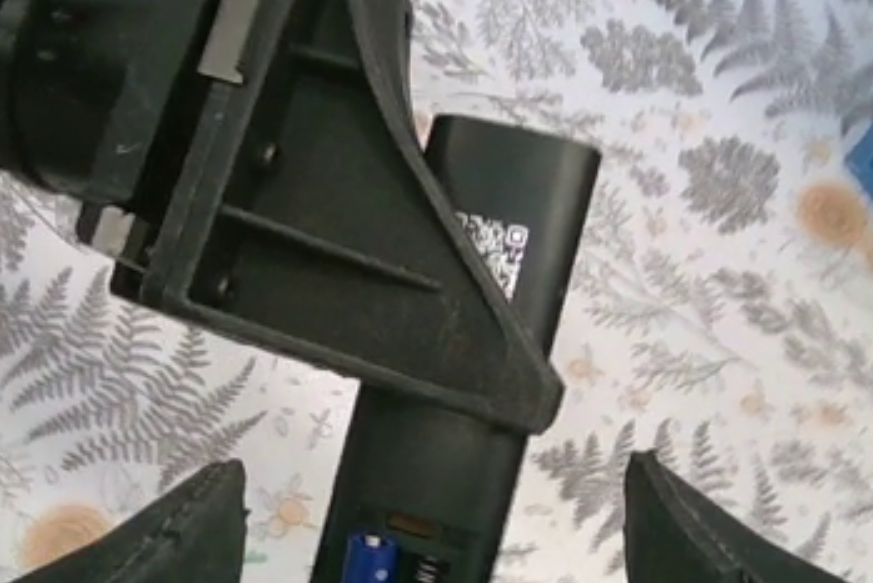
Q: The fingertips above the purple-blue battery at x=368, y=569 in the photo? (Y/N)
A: Y
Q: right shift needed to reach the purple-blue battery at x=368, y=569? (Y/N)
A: N
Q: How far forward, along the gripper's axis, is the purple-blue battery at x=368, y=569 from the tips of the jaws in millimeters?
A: 17 mm
